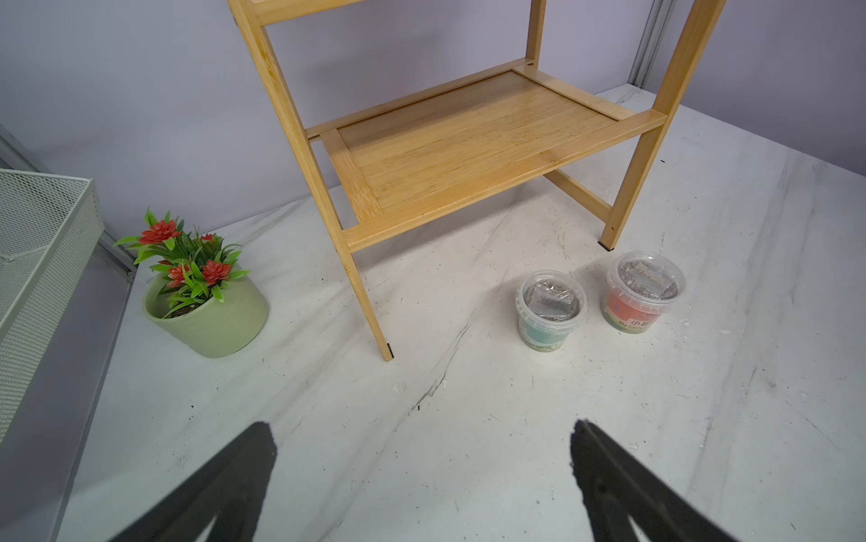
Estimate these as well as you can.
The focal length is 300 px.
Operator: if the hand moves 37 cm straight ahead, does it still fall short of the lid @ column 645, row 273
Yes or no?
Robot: no
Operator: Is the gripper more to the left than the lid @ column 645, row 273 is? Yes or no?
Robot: yes
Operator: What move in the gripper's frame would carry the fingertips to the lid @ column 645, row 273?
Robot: 23.8 cm right; 6.7 cm down; 22.9 cm forward
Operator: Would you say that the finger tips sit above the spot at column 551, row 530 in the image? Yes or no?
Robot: yes
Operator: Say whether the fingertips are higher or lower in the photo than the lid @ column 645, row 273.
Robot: lower
